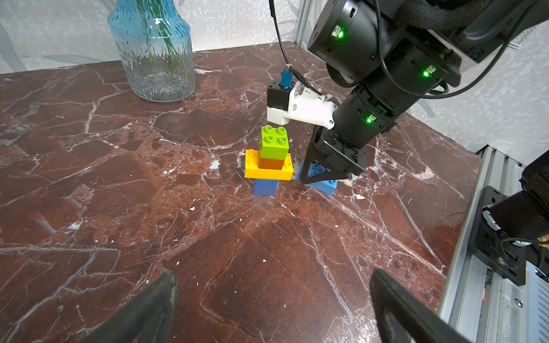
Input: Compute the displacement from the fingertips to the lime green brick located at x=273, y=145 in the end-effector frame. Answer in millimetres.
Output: 0 mm to the left, 10 mm up and 151 mm forward.
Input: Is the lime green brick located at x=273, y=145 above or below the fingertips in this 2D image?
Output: Above.
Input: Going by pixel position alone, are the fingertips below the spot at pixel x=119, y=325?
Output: No.
